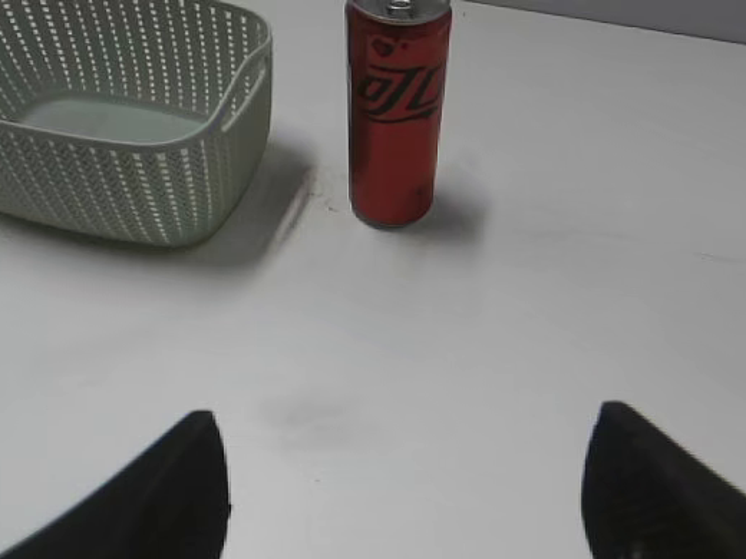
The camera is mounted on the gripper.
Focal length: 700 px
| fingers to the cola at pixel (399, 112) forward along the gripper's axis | 292 mm |
